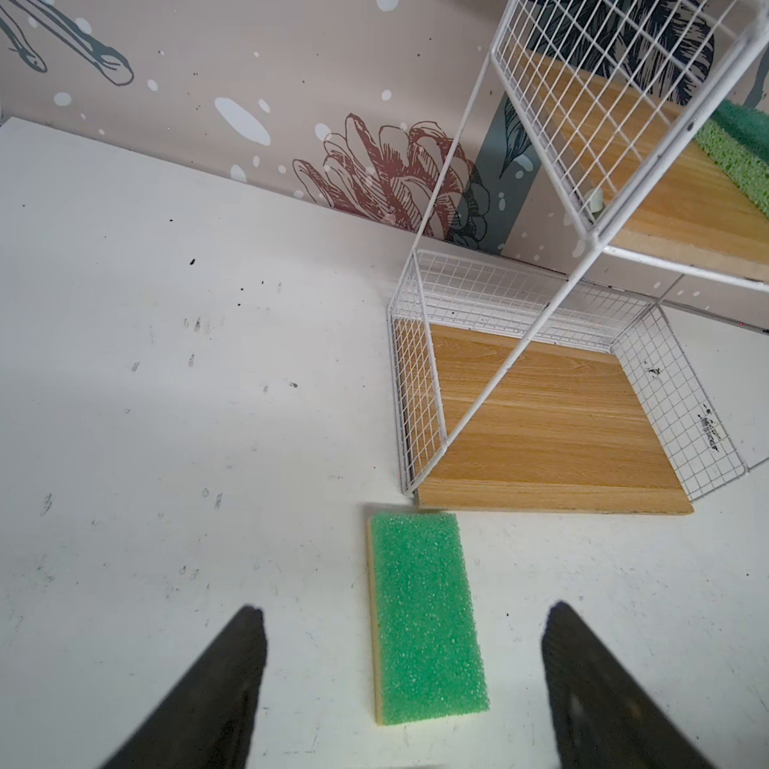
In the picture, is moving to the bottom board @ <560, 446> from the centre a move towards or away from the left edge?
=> Away from
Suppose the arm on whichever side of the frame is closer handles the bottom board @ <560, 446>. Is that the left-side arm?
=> No
